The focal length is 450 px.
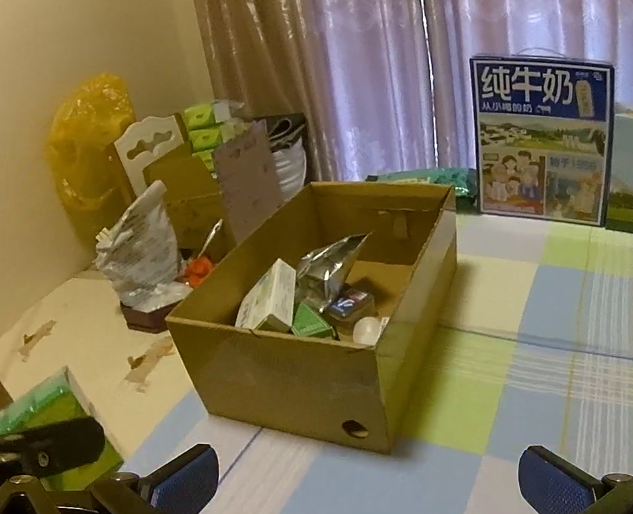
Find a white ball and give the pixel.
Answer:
(367,330)

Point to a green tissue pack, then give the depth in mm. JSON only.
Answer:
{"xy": [45, 406], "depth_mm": 605}

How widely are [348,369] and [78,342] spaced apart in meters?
1.158

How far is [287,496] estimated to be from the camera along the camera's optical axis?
0.368m

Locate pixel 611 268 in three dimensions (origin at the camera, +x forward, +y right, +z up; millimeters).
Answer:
(576, 427, -1)

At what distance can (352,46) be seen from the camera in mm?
1682

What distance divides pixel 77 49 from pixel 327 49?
39.45 inches

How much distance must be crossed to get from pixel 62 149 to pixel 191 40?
34.71 inches

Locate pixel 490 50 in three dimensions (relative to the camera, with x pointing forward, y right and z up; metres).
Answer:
(1.466, 0.592, 0.774)

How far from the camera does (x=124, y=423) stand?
2.917 ft

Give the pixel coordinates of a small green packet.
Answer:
(312, 323)

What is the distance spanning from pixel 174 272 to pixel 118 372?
357 millimetres

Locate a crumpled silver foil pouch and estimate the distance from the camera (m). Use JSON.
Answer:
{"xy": [330, 264], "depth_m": 0.550}

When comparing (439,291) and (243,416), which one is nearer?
(243,416)

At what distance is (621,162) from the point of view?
60.8 centimetres

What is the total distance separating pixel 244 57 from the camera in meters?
1.958

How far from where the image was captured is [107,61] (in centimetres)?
167.6

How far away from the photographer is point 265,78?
77.07 inches

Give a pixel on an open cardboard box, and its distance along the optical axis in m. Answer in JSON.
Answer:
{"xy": [284, 381], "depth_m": 0.386}

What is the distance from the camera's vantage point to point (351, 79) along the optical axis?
175.4 centimetres

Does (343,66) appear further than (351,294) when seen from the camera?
Yes

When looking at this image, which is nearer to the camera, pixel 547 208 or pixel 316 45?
pixel 547 208
